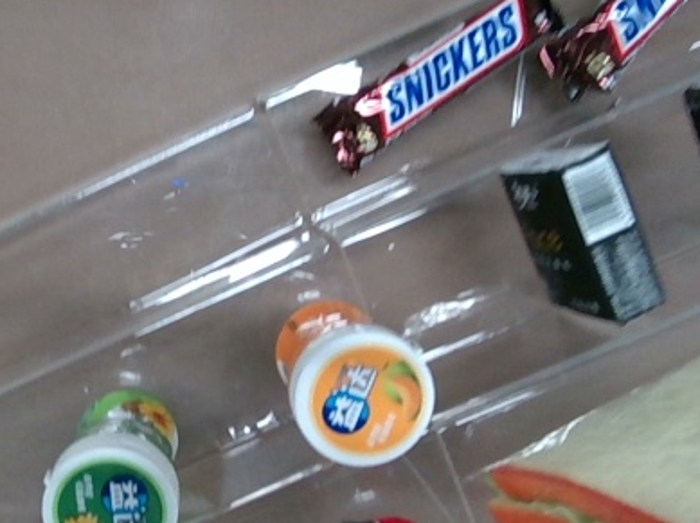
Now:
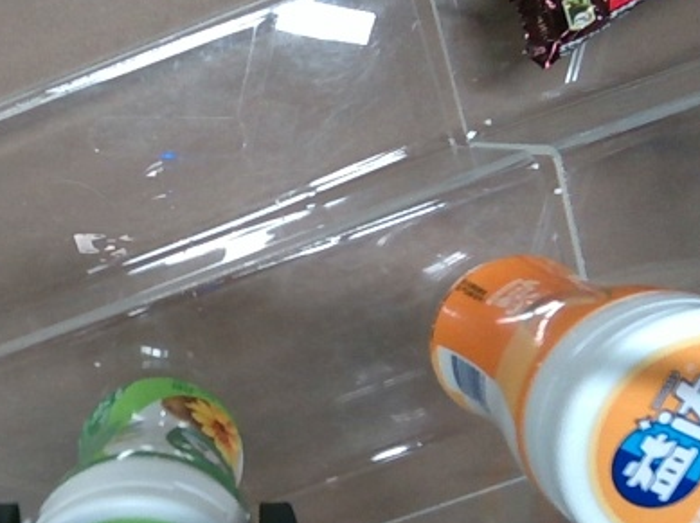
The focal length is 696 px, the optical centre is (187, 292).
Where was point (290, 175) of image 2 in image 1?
[199, 253]
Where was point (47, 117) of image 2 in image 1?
[37, 228]
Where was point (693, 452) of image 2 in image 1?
[361, 404]
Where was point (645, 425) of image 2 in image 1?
[335, 391]
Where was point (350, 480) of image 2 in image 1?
[267, 457]
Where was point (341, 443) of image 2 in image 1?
[258, 431]
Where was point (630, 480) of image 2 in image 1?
[333, 420]
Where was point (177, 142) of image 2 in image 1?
[126, 236]
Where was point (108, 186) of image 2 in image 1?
[83, 268]
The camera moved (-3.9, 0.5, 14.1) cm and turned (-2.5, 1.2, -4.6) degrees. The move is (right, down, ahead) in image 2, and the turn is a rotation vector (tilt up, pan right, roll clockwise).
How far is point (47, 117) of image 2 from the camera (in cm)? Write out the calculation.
Same point in image 1: (37, 228)
Lens distortion: small
With the camera's turn undone = (37, 228) rotated by (2.5, -1.2, 4.6) degrees = (28, 184)
Shift in y = 184 - 117 = 67 px
Pixels from centre = 184 - 292 = -108 px
Depth = (focal length * move down - pixels from centre * move ahead) / shift = (696 * 0.5 - (-108) * 14.1) / 67 = (348 - (-1522.8)) / 67 = 1870.8 / 67 = 27.9 cm
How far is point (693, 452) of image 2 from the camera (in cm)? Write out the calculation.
Same point in image 1: (361, 404)
Lens distortion: small
With the camera's turn undone = (361, 404) rotated by (2.5, -1.2, 4.6) degrees = (336, 385)
Shift in x = 336 - 693 = -357 px
Pixels from centre = 336 - 187 = 149 px
Depth = (focal length * move right - pixels from centre * move ahead) / shift = (696 * (-3.9) - 149 * 14.1) / (-357) = (-2714.4 - 2100.9) / (-357) = -4815.3 / (-357) = 13.5 cm
